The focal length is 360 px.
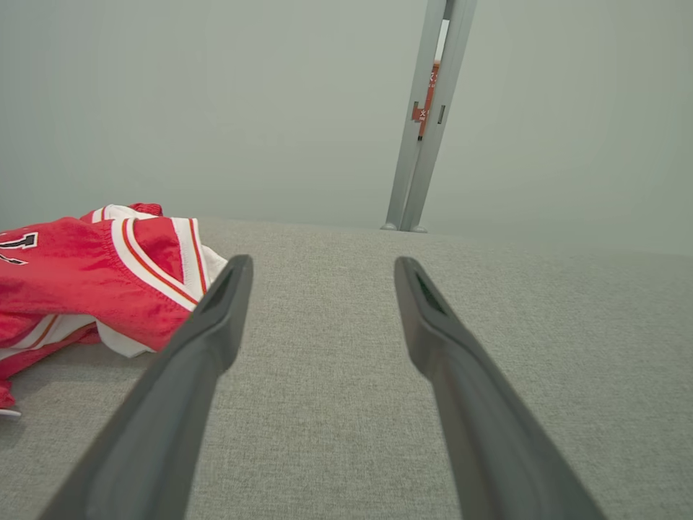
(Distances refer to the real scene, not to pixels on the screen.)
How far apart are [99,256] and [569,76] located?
2.650 ft

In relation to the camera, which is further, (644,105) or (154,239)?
(644,105)

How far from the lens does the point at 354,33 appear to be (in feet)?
2.00

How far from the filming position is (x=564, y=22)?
62.3 cm

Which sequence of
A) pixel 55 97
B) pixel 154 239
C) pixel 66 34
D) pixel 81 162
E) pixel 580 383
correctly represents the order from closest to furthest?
pixel 154 239
pixel 580 383
pixel 66 34
pixel 55 97
pixel 81 162

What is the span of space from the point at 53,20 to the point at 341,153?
582 millimetres

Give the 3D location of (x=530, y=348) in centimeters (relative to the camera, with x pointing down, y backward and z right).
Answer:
(7.5, -31.6, 15.6)

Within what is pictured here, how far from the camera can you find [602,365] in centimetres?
31.2

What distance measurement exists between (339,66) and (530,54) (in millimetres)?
343

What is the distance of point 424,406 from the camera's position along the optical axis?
25.3 centimetres

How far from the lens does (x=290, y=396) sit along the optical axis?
0.24 metres

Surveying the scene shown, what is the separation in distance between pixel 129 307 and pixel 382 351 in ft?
0.62

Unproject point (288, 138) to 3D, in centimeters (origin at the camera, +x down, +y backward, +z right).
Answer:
(-24.6, -69.3, -11.7)

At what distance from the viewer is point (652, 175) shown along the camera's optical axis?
0.79m

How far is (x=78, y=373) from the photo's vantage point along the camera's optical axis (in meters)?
0.23

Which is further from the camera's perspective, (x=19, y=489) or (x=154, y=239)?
(x=154, y=239)

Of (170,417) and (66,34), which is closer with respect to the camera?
(170,417)

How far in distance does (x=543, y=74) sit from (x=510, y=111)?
80 millimetres

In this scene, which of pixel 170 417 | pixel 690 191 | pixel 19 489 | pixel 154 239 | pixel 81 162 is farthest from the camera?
pixel 690 191

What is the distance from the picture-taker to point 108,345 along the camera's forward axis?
238 millimetres

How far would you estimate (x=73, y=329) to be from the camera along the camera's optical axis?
0.23 metres

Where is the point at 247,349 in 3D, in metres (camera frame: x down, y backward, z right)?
(0.070, -0.271, -0.077)

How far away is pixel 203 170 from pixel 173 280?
0.53 meters
